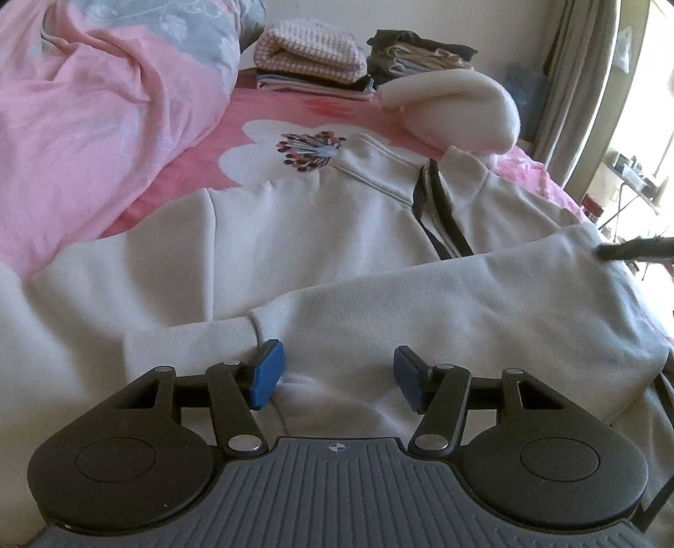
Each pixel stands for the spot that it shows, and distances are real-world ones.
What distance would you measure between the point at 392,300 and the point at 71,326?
0.18 metres

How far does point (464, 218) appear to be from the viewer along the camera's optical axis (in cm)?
28.3

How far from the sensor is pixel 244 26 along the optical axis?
0.49 m

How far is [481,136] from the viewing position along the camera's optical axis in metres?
0.35

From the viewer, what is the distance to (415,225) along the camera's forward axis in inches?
9.90

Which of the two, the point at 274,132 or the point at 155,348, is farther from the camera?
the point at 274,132

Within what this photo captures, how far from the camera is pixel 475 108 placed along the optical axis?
0.34m

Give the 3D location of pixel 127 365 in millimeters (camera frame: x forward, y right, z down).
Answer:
(117, -95, 40)

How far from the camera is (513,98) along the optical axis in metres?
1.24

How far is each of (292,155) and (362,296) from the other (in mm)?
229

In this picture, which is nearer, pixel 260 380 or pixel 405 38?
pixel 260 380

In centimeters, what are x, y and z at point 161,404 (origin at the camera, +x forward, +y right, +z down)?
(6.9, -4.6, 3.4)

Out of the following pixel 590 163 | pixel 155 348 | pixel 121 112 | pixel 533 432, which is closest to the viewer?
pixel 533 432

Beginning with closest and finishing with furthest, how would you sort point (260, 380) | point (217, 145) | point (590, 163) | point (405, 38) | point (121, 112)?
point (260, 380) → point (121, 112) → point (217, 145) → point (405, 38) → point (590, 163)

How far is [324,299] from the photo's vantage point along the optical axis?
0.16m

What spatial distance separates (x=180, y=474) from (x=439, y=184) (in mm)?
296

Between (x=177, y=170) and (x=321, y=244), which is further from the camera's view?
(x=177, y=170)

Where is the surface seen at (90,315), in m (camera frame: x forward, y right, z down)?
(0.133, -0.134, 0.021)

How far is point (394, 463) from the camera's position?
0.06 meters

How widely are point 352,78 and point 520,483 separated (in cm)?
65.7

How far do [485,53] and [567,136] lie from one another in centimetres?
60.2

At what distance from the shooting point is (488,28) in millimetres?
1099

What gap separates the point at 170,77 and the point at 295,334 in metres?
0.32
